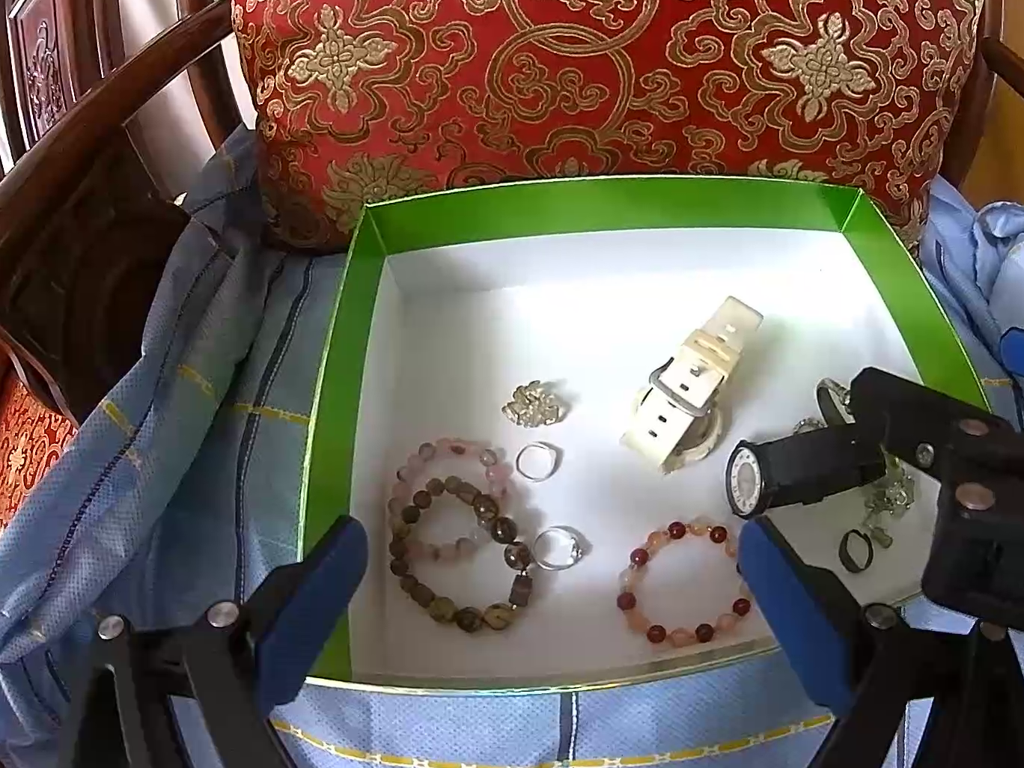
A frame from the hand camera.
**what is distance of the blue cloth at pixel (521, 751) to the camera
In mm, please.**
146 millimeters

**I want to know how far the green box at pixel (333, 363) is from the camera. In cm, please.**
16.1 centimeters

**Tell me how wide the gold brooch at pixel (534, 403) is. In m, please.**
0.024 meters

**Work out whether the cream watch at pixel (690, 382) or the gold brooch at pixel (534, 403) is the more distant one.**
The gold brooch

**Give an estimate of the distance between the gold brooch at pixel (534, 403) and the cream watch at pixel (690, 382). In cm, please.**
7.7 centimeters

